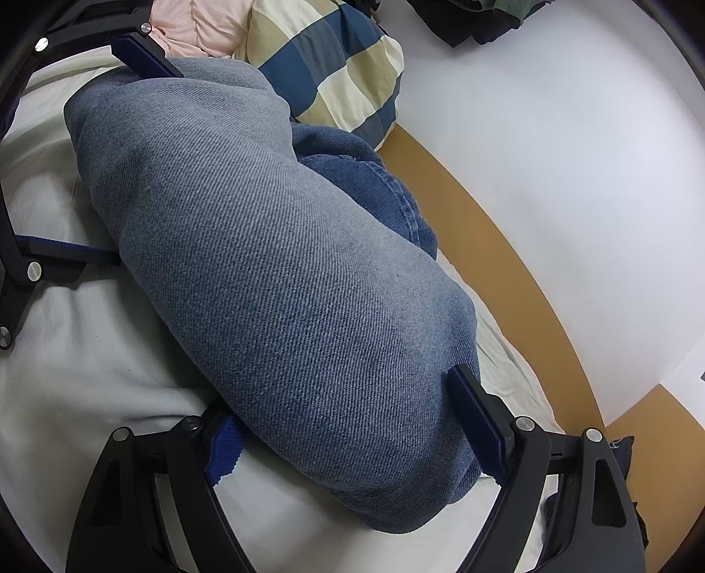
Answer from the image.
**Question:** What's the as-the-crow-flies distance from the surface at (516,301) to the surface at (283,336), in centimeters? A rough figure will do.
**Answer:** About 97 centimeters.

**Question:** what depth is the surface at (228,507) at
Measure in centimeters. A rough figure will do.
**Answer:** About 7 centimeters.

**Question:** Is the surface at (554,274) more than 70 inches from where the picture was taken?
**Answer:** Nope.

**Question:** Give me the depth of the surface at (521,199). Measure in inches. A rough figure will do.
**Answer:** About 31 inches.

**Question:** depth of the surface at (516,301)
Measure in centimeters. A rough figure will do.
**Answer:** About 84 centimeters.

